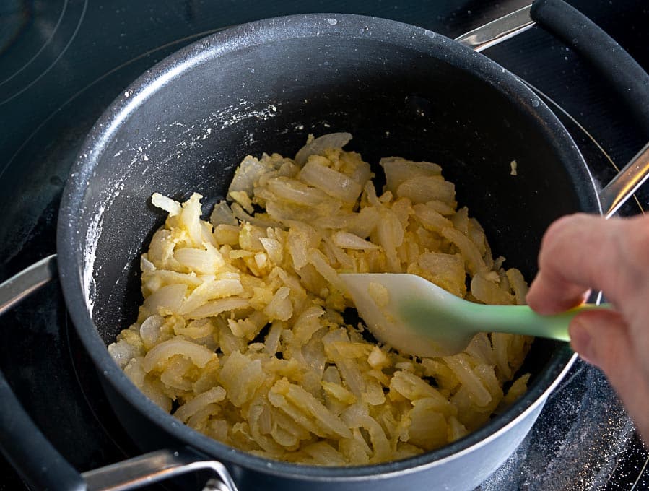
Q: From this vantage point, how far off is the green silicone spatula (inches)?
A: 17.7
